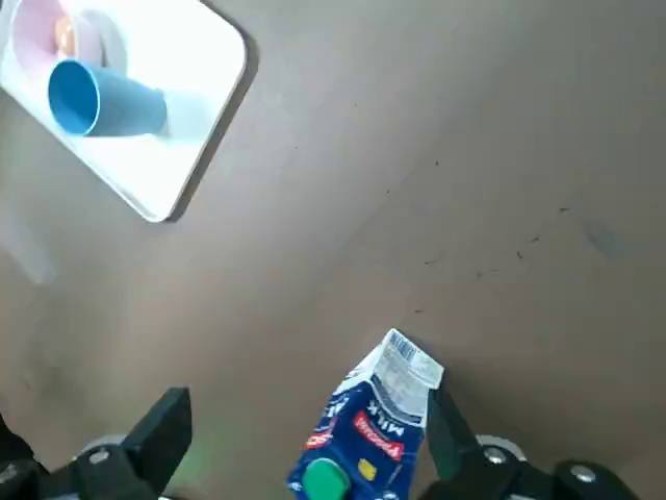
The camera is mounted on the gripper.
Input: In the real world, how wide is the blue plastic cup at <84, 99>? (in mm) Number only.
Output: 68
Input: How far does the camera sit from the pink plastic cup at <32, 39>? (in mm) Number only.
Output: 520
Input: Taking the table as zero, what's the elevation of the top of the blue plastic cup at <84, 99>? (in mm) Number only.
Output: 111
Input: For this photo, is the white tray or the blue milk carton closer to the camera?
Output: blue milk carton
